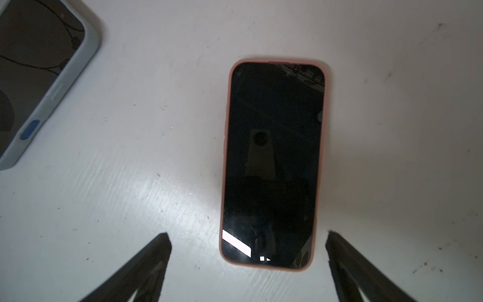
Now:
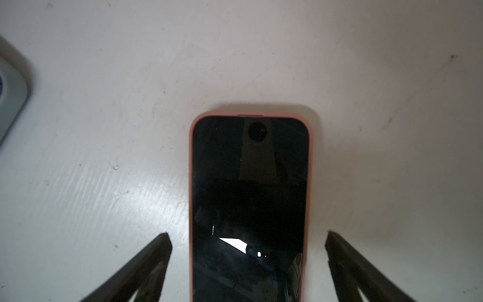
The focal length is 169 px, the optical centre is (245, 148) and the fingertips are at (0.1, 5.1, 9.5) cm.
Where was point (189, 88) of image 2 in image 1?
[228, 44]
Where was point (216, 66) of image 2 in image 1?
[250, 28]
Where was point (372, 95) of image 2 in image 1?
[374, 53]
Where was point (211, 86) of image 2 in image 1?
[246, 42]
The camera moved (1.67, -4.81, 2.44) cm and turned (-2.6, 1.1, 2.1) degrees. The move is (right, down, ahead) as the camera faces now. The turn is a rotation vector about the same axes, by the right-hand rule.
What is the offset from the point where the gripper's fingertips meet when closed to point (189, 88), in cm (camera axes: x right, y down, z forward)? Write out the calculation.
In image 1: (228, 44)
Lens distortion: small, but non-square pixels can throw off triangulation
Estimated depth ≈ 10.9 cm
Right of the camera ≈ -3.6 cm
Down from the camera ≈ -3.6 cm
From the fingertips = (right, down, depth) - fingertips = (-3.6, -3.6, 10.9) - (0.1, 5.1, 9.5) = (-3.7, -8.7, 1.4) cm
If I closed now, would that point be between the fingertips? no
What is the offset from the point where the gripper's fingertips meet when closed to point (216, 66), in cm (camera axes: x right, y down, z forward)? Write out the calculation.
In image 1: (250, 28)
Lens distortion: small, but non-square pixels can throw off triangulation
Estimated depth ≈ 10.8 cm
Right of the camera ≈ -1.8 cm
Down from the camera ≈ -4.8 cm
From the fingertips = (right, down, depth) - fingertips = (-1.8, -4.8, 10.8) - (0.1, 5.1, 9.5) = (-1.9, -9.9, 1.3) cm
If I closed now, would that point be between the fingertips? no
